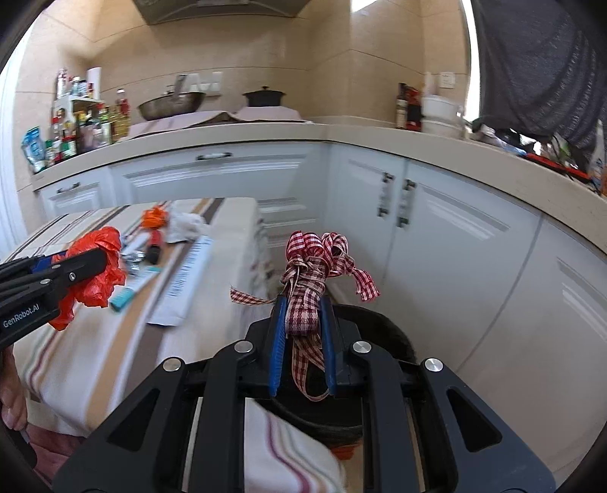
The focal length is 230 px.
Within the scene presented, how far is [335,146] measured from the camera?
77.8cm

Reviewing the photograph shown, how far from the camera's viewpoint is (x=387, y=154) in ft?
1.772

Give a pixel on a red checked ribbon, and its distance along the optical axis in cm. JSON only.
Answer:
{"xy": [315, 265], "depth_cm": 12.8}

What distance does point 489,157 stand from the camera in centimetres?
26.5

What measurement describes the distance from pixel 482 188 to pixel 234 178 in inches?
28.15

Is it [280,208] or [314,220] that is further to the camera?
[314,220]

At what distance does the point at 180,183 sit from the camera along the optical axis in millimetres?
688

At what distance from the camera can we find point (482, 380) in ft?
1.050

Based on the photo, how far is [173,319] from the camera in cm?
18.3

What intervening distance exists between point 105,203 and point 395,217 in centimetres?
93.4

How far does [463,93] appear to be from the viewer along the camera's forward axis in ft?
2.232

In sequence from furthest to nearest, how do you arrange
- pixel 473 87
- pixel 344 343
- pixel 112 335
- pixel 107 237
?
pixel 473 87
pixel 112 335
pixel 107 237
pixel 344 343

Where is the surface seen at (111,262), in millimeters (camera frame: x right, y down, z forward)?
(-140, 13, 128)

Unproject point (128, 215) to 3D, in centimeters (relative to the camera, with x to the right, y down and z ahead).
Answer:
(-41.2, -6.9, 43.4)

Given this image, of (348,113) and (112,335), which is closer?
(112,335)

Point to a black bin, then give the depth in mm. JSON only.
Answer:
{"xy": [394, 333], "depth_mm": 397}

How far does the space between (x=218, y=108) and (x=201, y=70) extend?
0.257 meters

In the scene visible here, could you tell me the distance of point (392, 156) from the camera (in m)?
0.524

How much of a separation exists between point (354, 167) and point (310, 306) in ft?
2.176
